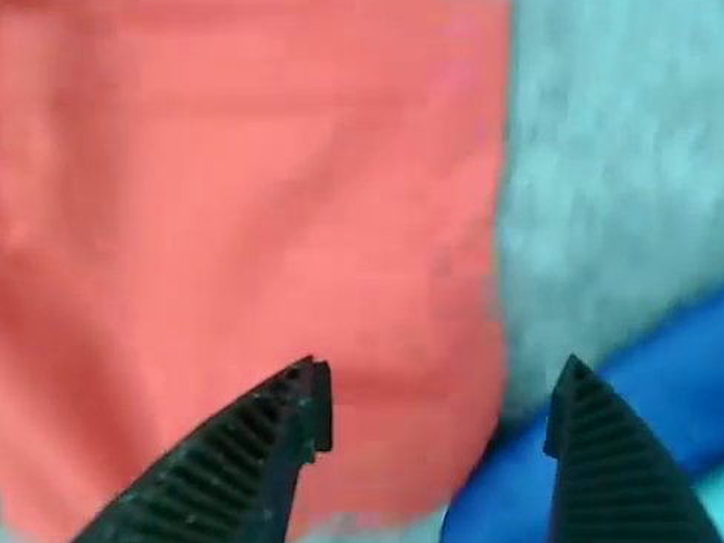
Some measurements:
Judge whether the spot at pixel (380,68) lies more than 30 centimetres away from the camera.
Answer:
No
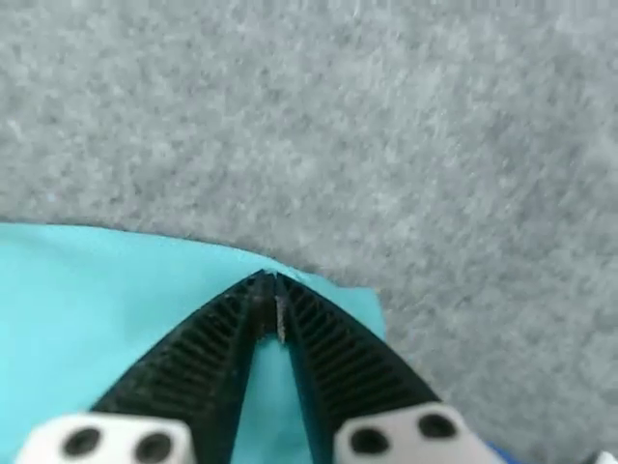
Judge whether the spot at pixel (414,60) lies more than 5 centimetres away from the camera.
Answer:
Yes
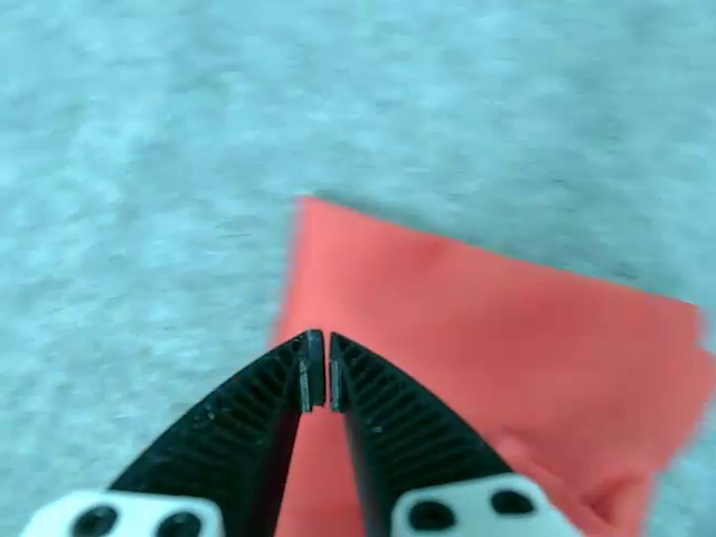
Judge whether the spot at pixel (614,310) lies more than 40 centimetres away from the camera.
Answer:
No
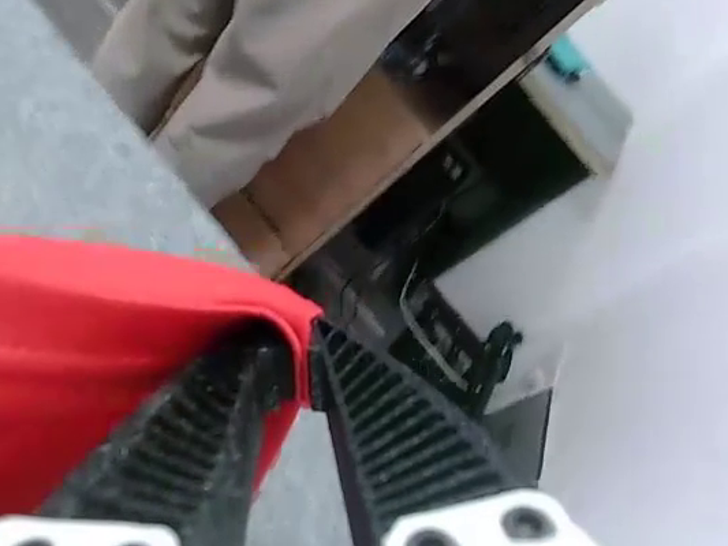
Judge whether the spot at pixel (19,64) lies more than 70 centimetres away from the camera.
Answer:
No
